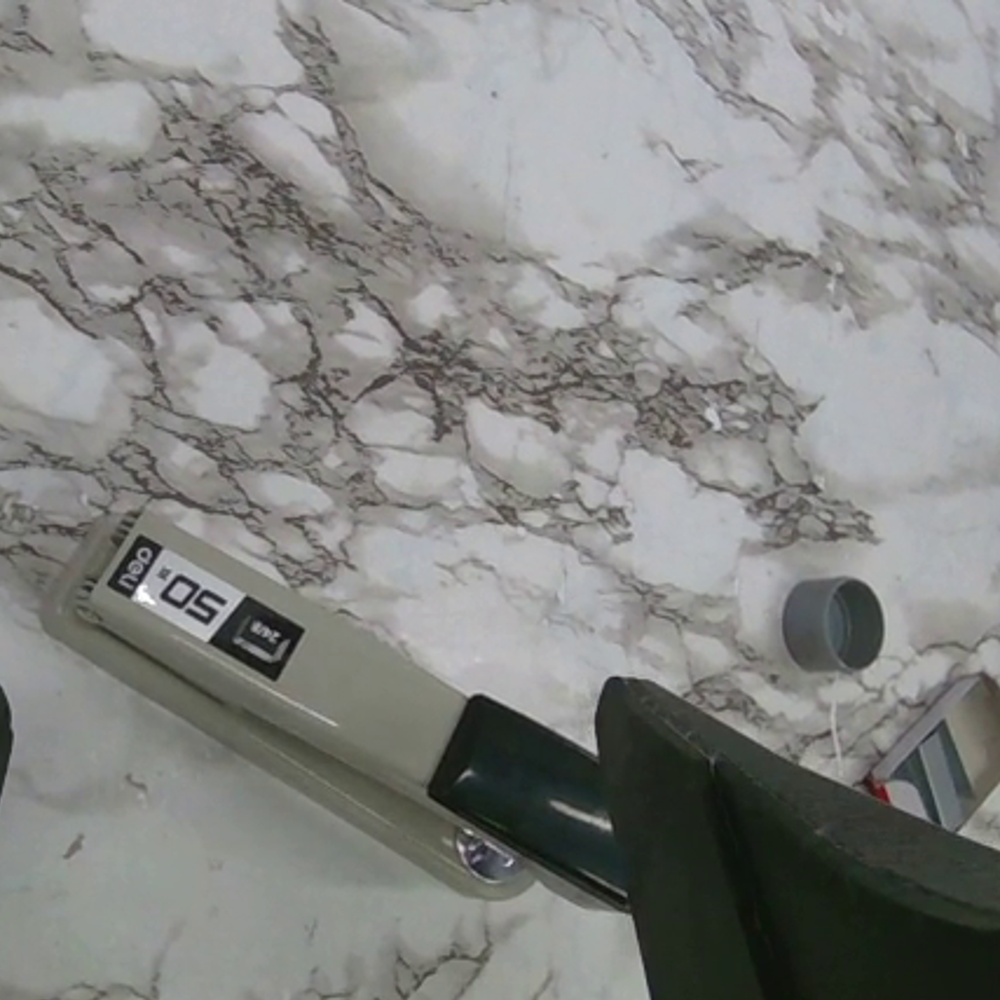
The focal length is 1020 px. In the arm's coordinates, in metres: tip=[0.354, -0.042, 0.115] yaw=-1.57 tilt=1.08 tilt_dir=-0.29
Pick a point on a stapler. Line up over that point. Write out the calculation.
Stapler: pixel (418, 759)
Going straight down, the gripper lands at: (116, 707)
Offset right in the picture ≈ 0.049 m
Offset up in the picture ≈ -0.011 m
Picture right, in the arm's axes = (cos(yaw), sin(yaw)) = (cos(-1.57), sin(-1.57)) = (0.001, -1.000)
Picture up, in the arm's axes = (-sin(yaw), cos(yaw)) = (1.000, 0.001)
Move = offset right × picture right + offset up × picture up = 0.049 × (0.001, -1.000) + (-0.011) × (1.000, 0.001) = (-0.011, -0.049) m
Goal = tip + move = (0.354, -0.042) + (-0.011, -0.049) = (0.343, -0.091) m
Length of the move = √((-0.011)² + (-0.049)²) = 0.050 m
Lined up already (within 0.02 m)? 0.050 ≥ 0.02, so no
